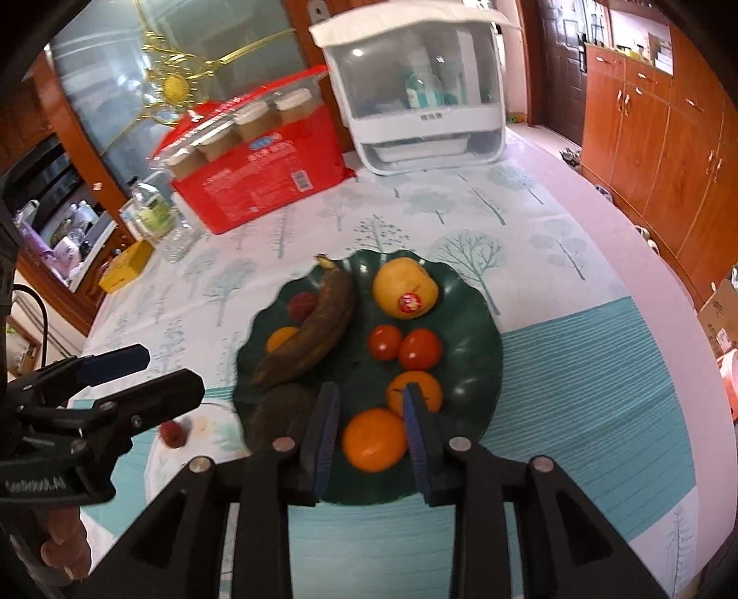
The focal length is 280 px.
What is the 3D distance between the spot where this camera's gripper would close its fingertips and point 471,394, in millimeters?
101

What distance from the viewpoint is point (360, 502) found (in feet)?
0.534

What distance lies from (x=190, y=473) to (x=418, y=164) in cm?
48.8

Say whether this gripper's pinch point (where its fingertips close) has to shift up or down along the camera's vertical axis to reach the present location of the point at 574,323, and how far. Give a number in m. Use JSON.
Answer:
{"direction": "up", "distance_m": 0.030}

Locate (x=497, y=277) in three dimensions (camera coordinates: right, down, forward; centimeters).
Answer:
(13.3, -4.2, 27.1)

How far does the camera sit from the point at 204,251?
456 millimetres

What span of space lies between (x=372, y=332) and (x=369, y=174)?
1.131 ft

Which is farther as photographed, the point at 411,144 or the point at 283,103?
the point at 411,144

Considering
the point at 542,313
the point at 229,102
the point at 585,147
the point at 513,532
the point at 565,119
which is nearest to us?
the point at 513,532

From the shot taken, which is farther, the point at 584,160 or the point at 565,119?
the point at 565,119

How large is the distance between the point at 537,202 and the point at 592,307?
0.181m

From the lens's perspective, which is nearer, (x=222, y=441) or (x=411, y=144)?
(x=222, y=441)

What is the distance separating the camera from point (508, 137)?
0.457 meters

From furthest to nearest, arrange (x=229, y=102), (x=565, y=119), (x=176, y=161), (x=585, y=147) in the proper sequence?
(x=565, y=119) > (x=585, y=147) > (x=176, y=161) > (x=229, y=102)

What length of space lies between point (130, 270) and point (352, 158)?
0.581m

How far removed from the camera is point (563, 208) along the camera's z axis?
306 millimetres

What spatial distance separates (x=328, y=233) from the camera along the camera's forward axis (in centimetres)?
37.7

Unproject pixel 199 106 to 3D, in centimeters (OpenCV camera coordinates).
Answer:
(-27.7, -34.1, 29.6)

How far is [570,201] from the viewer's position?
312mm

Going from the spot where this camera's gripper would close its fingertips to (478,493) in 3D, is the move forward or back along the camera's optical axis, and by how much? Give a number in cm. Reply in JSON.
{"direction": "back", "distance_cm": 7.3}

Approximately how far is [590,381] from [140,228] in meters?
0.898

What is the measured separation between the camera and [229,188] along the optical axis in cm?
39.2

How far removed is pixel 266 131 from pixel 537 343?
1.465 feet

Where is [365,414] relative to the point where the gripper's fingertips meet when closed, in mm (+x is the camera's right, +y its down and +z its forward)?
(-5, 32, 60)

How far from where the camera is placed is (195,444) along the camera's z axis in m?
0.240

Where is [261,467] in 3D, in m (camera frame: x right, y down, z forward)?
(-0.030, 0.042, 0.066)

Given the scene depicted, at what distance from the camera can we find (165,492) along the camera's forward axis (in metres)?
0.050
